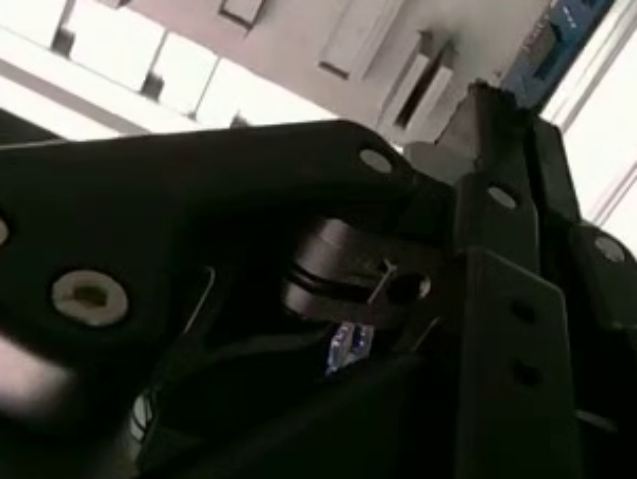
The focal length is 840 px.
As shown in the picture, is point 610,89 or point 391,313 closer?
point 391,313

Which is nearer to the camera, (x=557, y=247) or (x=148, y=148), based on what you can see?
(x=148, y=148)

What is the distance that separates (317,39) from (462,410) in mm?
273

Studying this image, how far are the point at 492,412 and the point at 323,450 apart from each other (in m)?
0.016

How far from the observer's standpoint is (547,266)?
0.411 ft

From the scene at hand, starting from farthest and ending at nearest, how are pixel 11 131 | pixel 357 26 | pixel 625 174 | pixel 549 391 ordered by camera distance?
pixel 11 131, pixel 625 174, pixel 357 26, pixel 549 391

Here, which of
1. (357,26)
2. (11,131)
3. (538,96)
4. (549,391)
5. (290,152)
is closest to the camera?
(549,391)

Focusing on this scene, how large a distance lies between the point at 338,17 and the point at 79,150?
0.248 m

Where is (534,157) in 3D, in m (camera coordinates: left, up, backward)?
(-0.039, 0.015, -0.147)

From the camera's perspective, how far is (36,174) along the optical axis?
0.089 metres

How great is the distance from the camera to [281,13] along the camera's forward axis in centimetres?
33.1

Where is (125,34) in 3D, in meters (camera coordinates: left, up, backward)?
(0.078, 0.084, -0.356)

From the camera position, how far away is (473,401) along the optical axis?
0.262 feet

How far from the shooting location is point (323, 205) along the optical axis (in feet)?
0.352

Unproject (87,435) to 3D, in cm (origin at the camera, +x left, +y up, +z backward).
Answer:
(2.0, -1.7, -7.9)

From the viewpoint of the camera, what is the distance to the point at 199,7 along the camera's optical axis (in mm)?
336

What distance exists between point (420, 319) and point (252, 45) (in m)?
0.256

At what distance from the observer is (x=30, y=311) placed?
2.93 inches

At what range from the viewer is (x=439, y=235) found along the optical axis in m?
0.120

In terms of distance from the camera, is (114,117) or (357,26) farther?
(114,117)

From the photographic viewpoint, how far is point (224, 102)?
0.364m

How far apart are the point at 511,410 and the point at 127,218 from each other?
0.043 metres
